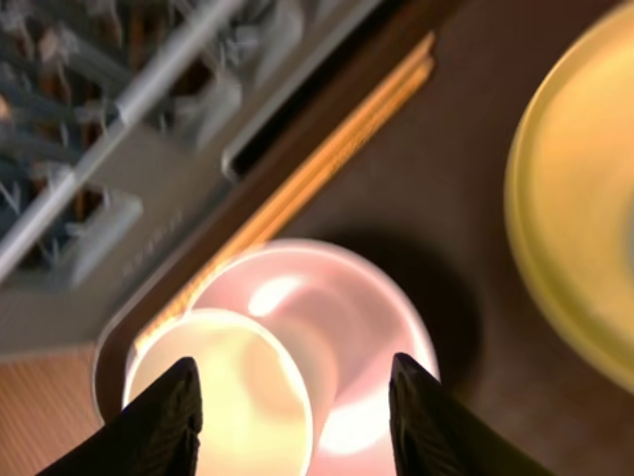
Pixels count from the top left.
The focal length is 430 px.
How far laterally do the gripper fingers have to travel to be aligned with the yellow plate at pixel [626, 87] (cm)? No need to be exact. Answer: right by 15
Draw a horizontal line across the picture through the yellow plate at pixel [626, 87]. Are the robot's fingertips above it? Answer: no
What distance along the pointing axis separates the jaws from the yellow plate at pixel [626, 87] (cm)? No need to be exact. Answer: 13
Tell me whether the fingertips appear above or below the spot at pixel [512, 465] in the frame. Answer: above
